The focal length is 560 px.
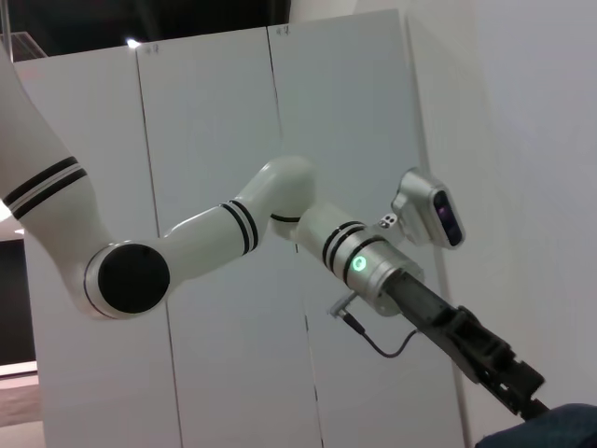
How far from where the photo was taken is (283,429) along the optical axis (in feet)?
5.036

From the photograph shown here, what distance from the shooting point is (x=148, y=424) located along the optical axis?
5.041 feet

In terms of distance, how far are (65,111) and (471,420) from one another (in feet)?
4.622

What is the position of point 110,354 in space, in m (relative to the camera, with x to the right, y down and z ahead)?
(-0.531, 0.351, 1.556)

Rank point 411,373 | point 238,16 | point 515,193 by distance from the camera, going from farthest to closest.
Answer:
point 238,16 → point 411,373 → point 515,193

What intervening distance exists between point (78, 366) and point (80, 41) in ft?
17.109

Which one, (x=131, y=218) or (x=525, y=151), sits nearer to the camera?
(x=525, y=151)

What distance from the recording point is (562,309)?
931 millimetres

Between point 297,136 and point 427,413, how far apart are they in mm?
841

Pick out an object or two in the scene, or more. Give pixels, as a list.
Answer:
- bag (549, 428)

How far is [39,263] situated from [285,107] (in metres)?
0.816

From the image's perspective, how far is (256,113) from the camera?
1622 millimetres

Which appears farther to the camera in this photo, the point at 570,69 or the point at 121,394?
the point at 121,394

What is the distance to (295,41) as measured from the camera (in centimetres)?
163.1

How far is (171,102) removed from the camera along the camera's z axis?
1637mm

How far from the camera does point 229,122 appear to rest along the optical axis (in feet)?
5.330

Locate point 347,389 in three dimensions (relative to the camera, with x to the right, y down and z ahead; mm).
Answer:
(116, 444, 1539)

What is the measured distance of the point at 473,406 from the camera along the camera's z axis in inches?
57.17
